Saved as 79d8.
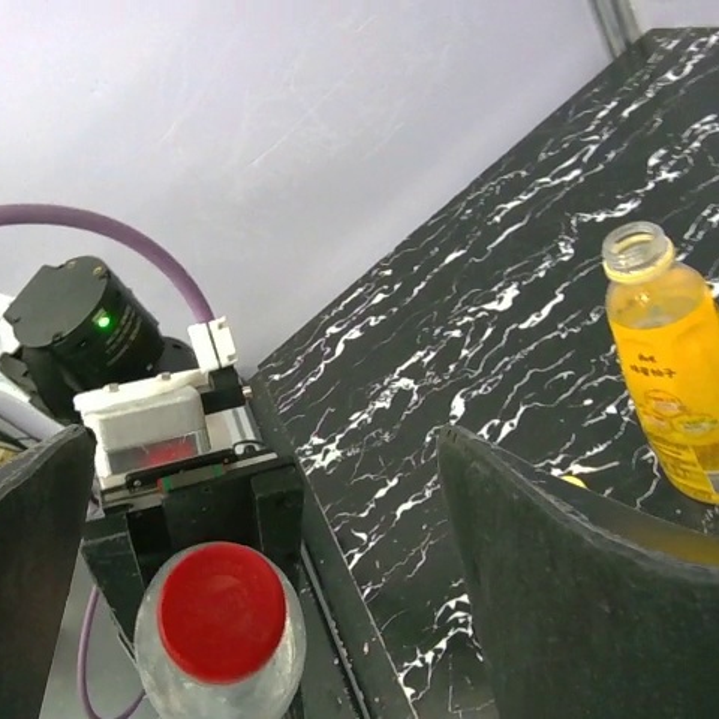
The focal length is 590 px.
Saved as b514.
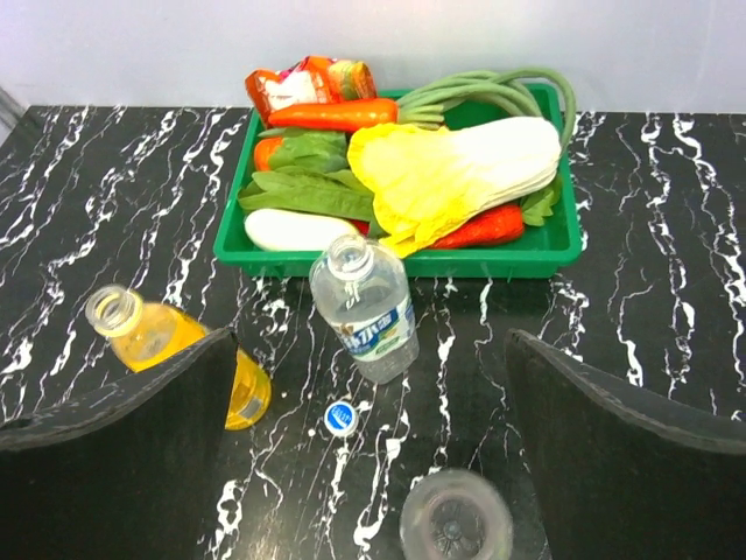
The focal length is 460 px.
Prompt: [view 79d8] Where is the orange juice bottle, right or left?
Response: right

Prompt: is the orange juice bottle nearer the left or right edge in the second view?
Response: left

